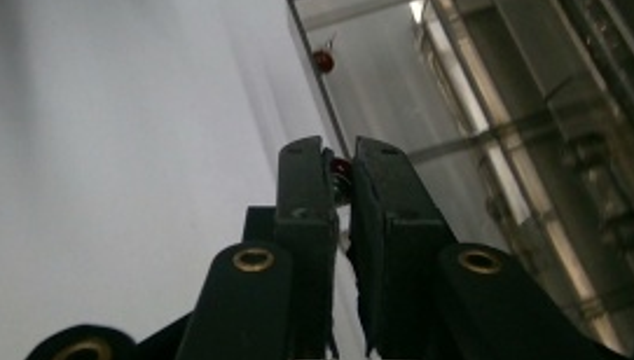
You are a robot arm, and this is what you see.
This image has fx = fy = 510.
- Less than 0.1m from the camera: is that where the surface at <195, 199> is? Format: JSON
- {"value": false}
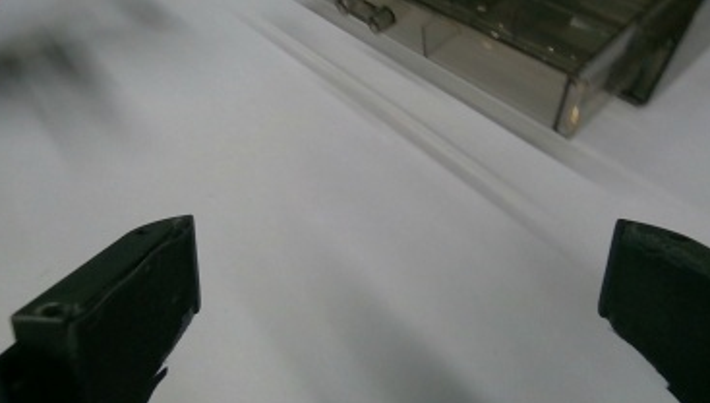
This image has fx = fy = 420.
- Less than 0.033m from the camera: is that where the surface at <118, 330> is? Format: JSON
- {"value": false}
